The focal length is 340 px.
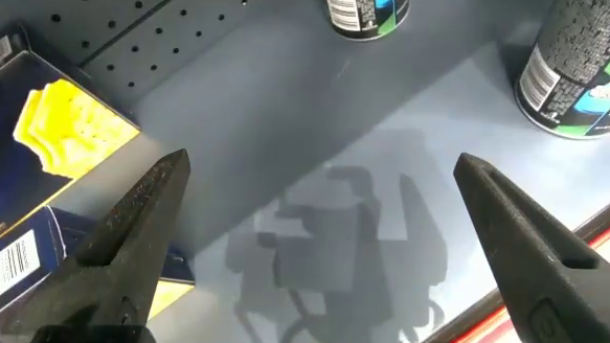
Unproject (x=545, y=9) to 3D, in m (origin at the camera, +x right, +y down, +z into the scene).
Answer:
(0.165, -0.111, 0.240)

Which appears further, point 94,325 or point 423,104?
point 423,104

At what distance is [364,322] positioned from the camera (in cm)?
18.1

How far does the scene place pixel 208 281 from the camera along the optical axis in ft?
0.673

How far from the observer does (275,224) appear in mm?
212

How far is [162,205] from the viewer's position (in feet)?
0.334

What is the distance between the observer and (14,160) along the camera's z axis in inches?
8.88

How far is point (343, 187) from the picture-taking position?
8.41 inches

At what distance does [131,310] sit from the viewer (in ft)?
0.263

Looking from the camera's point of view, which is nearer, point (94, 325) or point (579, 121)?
point (94, 325)

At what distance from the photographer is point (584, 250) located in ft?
0.267

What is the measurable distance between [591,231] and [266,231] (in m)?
0.177

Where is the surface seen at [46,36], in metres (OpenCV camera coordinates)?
(-0.165, -0.086, 0.212)

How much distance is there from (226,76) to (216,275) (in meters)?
0.151

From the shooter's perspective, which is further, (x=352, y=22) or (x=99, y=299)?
(x=352, y=22)

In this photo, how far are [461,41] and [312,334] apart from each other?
0.707ft

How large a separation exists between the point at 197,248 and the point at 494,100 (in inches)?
8.30

